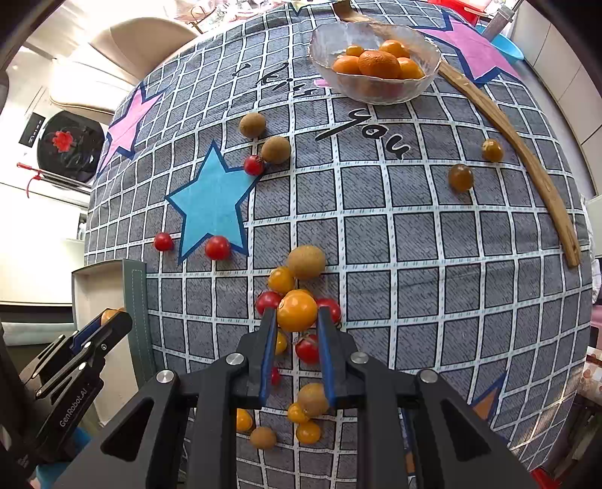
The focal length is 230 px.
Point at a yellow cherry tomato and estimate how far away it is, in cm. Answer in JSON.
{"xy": [297, 309], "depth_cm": 11.5}
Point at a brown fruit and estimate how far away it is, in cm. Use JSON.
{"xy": [251, 124], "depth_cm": 19.2}
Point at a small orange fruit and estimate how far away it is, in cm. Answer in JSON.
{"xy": [345, 65], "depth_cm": 15.5}
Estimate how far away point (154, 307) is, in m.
0.229
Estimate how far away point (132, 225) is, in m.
0.257
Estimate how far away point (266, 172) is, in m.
0.204
